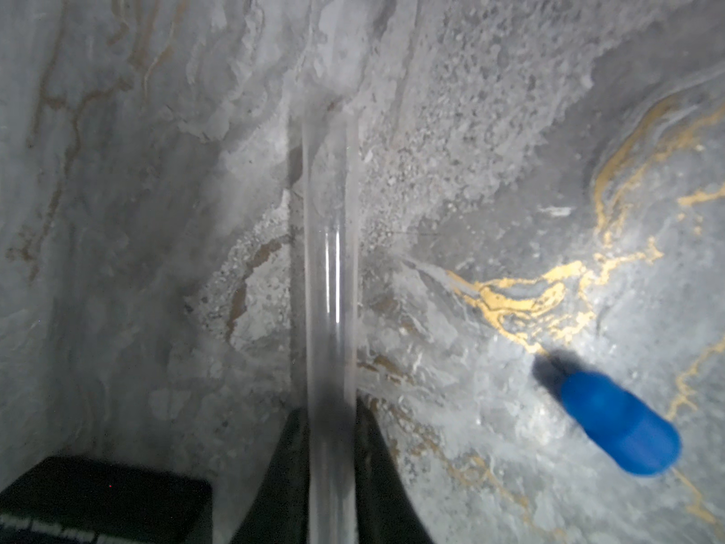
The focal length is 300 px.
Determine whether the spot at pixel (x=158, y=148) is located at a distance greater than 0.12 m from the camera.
no
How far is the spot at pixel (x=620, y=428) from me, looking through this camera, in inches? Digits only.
3.1
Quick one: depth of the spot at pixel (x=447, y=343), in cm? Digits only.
8.7
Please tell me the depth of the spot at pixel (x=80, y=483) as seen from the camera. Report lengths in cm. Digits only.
9.0
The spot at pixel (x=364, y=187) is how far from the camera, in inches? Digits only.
3.2
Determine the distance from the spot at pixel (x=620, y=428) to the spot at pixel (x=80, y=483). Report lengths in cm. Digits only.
15.0
